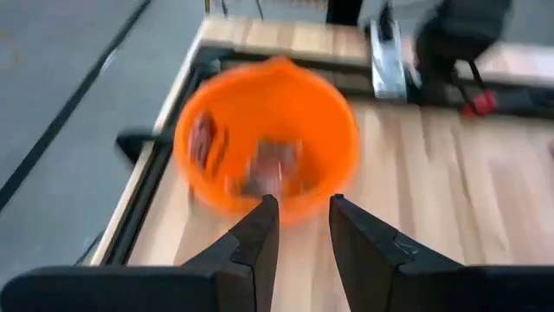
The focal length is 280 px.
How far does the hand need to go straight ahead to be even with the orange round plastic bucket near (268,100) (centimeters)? 23.1 cm ahead.
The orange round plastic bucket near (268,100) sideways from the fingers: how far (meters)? Something like 0.023 m left.
